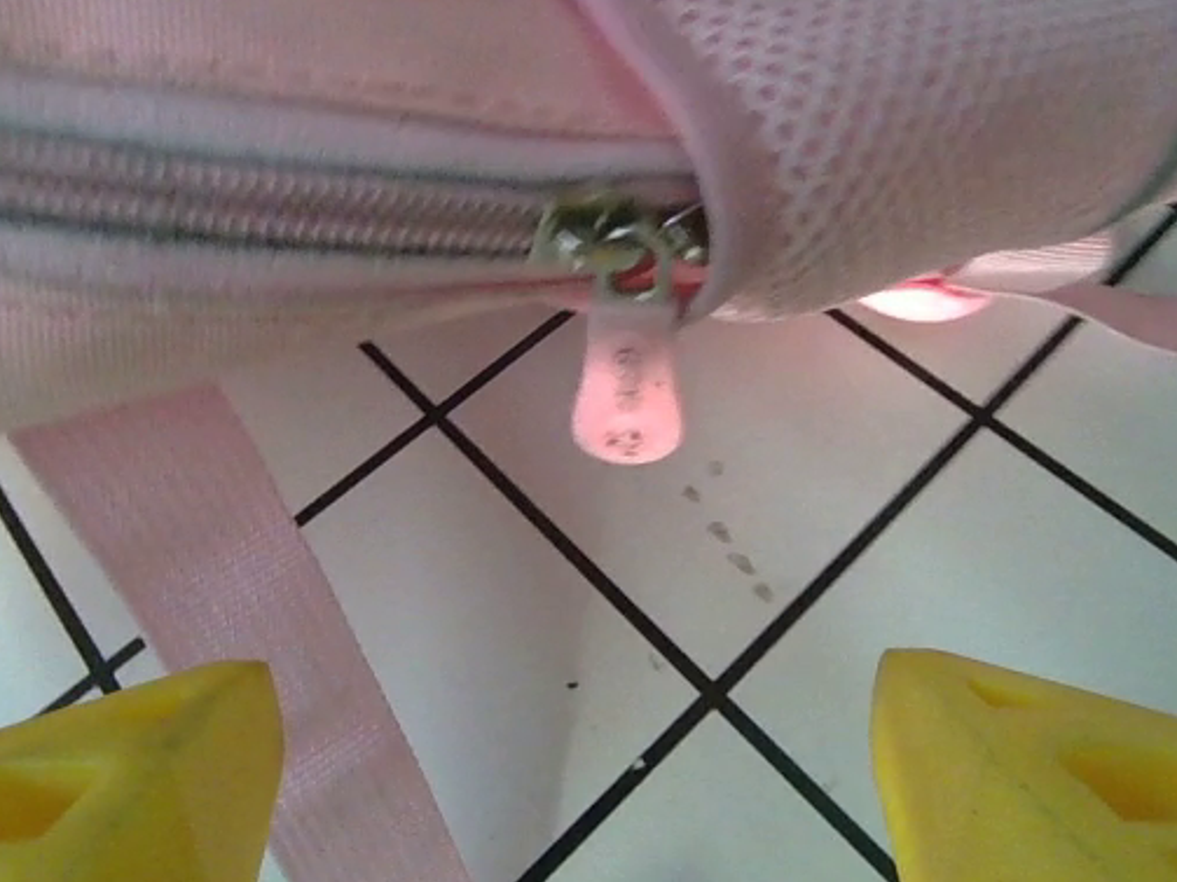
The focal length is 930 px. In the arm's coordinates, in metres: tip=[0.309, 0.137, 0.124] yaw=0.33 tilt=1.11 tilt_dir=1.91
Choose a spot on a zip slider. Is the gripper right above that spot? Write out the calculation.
Zip slider: pixel (625, 389)
Spot straight below the gripper: (589, 876)
Error right in the picture ≈ 0.008 m
Error up in the picture ≈ 0.035 m
Picture right, in the arm's axes = (cos(yaw), sin(yaw)) = (cos(0.33), sin(0.33)) = (0.946, 0.324)
Picture up, in the arm's axes = (-sin(yaw), cos(yaw)) = (-0.324, 0.946)
Move = error right × picture right + error up × picture up = 0.008 × (0.946, 0.324) + 0.035 × (-0.324, 0.946) = (-0.004, 0.036) m
New position = tip + move = (0.309, 0.137) + (-0.004, 0.036) = (0.305, 0.173) m
Length of the move = √((-0.004)² + 0.036²) = 0.036 m
Lined up (within 0.02 m)? 0.036 ≥ 0.02, so no
